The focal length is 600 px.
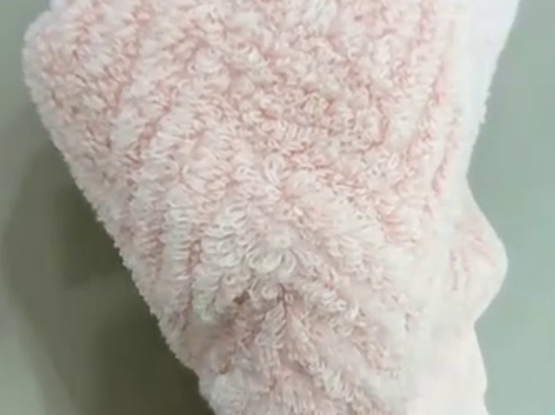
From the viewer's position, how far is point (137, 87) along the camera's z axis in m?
0.10

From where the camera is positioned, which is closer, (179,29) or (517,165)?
(179,29)

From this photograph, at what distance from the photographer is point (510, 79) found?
388mm

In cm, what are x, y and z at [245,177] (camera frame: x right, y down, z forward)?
(-0.5, -0.5, 10.0)

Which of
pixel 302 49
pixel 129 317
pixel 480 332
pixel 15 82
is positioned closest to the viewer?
pixel 302 49

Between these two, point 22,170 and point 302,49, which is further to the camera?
point 22,170

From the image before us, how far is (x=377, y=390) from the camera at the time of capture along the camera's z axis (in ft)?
0.33

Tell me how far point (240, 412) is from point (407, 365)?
31 mm

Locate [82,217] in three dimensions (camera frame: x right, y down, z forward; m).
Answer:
(-0.062, 0.003, 0.186)

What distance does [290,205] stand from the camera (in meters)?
0.10

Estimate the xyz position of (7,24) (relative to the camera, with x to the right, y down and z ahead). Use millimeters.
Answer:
(-81, -55, 163)

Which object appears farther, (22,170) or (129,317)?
(129,317)

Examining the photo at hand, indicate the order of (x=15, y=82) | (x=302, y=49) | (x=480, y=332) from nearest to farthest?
1. (x=302, y=49)
2. (x=15, y=82)
3. (x=480, y=332)

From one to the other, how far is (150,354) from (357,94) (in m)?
0.14

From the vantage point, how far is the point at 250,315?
0.337 feet

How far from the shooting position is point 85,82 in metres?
0.10

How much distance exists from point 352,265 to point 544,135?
15.41 inches

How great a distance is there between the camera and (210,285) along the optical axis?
102 millimetres

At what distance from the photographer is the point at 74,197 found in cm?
18.3

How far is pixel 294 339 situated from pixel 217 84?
45 millimetres

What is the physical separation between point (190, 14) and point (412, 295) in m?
0.06

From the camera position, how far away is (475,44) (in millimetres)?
108
